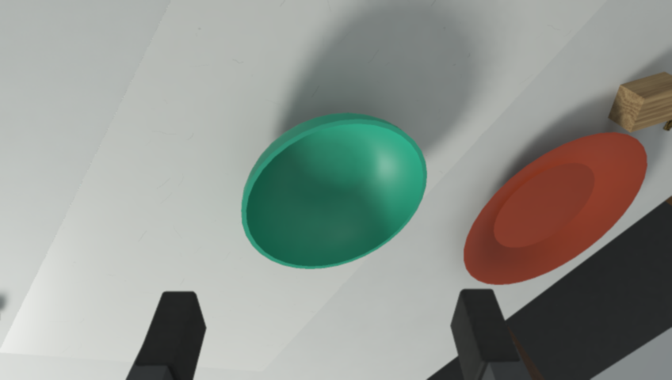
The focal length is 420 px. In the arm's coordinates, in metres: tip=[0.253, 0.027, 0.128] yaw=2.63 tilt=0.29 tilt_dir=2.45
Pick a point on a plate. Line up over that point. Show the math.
Plate: pixel (555, 208)
Going straight down, the gripper lands at: (246, 71)
Error right in the picture ~ 0.280 m
Error up in the picture ~ -0.179 m
Picture right, in the arm's axes = (cos(yaw), sin(yaw)) = (cos(2.63), sin(2.63)) = (-0.872, 0.490)
Picture up, in the arm's axes = (-sin(yaw), cos(yaw)) = (-0.490, -0.872)
Move = error right * picture right + error up * picture up = 0.280 * (-0.872, 0.490) + (-0.179) * (-0.490, -0.872) = (-0.156, 0.293) m
Goal = tip + move = (0.253, 0.027) + (-0.156, 0.293) = (0.097, 0.320) m
Length of the move = sqrt((-0.156)**2 + 0.293**2) = 0.332 m
Lined up already (within 0.02 m)? 0.332 >= 0.02, so no
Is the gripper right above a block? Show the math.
Block: pixel (643, 102)
Going straight down, the gripper lands at: (246, 71)
Error right in the picture ~ 0.294 m
Error up in the picture ~ -0.053 m
Picture right, in the arm's axes = (cos(yaw), sin(yaw)) = (cos(2.63), sin(2.63)) = (-0.872, 0.490)
Picture up, in the arm's axes = (-sin(yaw), cos(yaw)) = (-0.490, -0.872)
Move = error right * picture right + error up * picture up = 0.294 * (-0.872, 0.490) + (-0.053) * (-0.490, -0.872) = (-0.230, 0.190) m
Goal = tip + move = (0.253, 0.027) + (-0.230, 0.190) = (0.023, 0.217) m
Length of the move = sqrt((-0.230)**2 + 0.190**2) = 0.298 m
Lined up (within 0.02 m)? 0.298 >= 0.02, so no
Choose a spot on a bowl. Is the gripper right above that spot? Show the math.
Bowl: pixel (332, 191)
Going straight down, the gripper lands at: (246, 71)
Error right in the picture ~ 0.050 m
Error up in the picture ~ -0.099 m
Picture right, in the arm's axes = (cos(yaw), sin(yaw)) = (cos(2.63), sin(2.63)) = (-0.872, 0.490)
Picture up, in the arm's axes = (-sin(yaw), cos(yaw)) = (-0.490, -0.872)
Move = error right * picture right + error up * picture up = 0.050 * (-0.872, 0.490) + (-0.099) * (-0.490, -0.872) = (0.005, 0.111) m
Goal = tip + move = (0.253, 0.027) + (0.005, 0.111) = (0.258, 0.138) m
Length of the move = sqrt(0.005**2 + 0.111**2) = 0.111 m
Lined up (within 0.02 m)? 0.111 >= 0.02, so no
